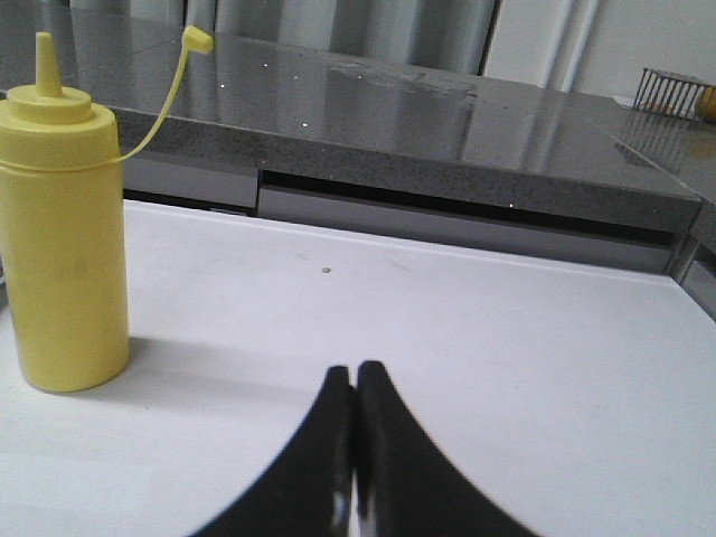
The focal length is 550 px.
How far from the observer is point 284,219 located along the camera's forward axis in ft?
1.972

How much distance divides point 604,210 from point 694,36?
0.754 m

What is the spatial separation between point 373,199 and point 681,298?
0.335 m

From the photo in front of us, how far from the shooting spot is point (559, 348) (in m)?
0.457

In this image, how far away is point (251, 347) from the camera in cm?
40.1

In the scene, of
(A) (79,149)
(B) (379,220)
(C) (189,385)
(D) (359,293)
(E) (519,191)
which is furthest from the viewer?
(B) (379,220)

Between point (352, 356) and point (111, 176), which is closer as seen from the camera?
point (111, 176)

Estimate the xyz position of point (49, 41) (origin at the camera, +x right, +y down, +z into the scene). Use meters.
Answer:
(-0.147, -0.103, 0.268)

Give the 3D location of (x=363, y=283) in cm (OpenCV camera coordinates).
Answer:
(0.8, 2.6, 50.4)

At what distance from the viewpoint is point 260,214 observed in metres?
0.600

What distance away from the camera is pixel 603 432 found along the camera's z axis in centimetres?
37.6

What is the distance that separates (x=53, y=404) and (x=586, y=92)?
1.099 meters

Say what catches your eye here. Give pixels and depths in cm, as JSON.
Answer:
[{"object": "bottle", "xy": [62, 239], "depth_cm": 28.6}]

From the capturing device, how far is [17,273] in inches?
11.57

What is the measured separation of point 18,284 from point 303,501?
0.945ft

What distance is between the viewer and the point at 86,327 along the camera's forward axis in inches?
12.52

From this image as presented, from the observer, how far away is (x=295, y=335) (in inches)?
16.59

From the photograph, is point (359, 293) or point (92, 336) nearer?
point (92, 336)
